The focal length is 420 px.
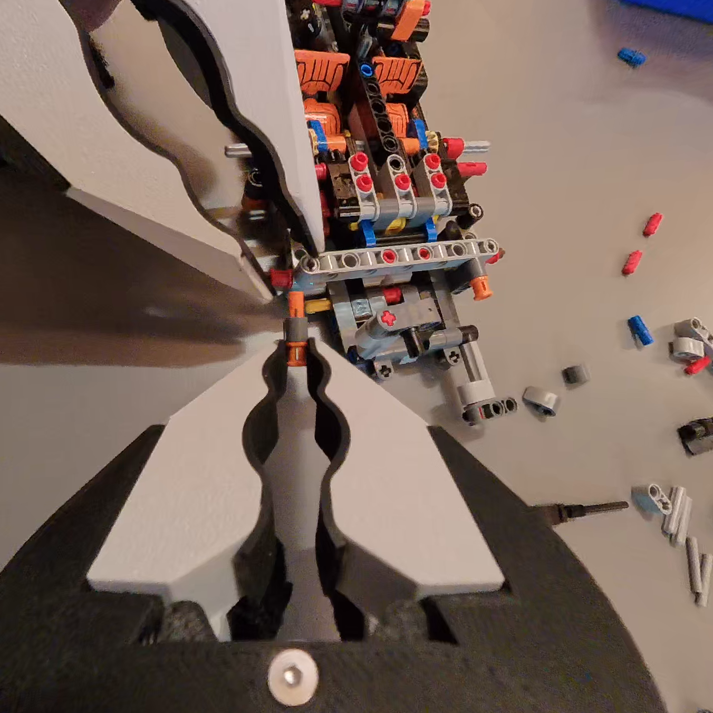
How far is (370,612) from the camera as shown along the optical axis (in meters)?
0.073

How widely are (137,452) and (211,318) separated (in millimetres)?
87

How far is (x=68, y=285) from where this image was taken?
14.1cm

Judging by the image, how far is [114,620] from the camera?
0.169 feet

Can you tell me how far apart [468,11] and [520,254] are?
145 millimetres

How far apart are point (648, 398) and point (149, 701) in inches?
10.00

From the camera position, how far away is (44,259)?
5.52 inches

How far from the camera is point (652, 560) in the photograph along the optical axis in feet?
0.684

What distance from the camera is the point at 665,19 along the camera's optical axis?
1.085ft

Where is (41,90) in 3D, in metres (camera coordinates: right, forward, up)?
(-0.067, 0.085, 0.056)

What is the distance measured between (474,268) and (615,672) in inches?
5.70

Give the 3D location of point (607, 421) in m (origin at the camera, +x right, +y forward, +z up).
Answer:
(0.116, 0.221, -0.033)

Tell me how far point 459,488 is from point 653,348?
0.211 m

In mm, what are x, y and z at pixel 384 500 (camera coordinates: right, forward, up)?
(4, 77, -27)

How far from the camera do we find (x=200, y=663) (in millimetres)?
46

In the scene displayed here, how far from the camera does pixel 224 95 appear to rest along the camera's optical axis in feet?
0.345

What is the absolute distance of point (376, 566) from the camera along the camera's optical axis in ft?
0.215
